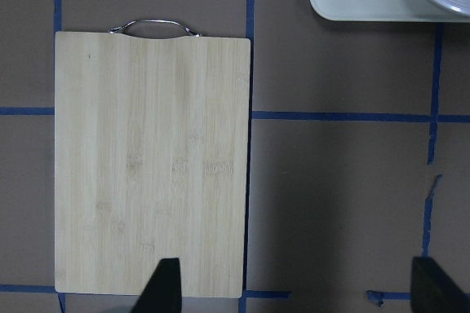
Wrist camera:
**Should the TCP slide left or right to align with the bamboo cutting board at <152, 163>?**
left

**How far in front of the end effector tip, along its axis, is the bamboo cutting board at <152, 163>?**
12.2 in

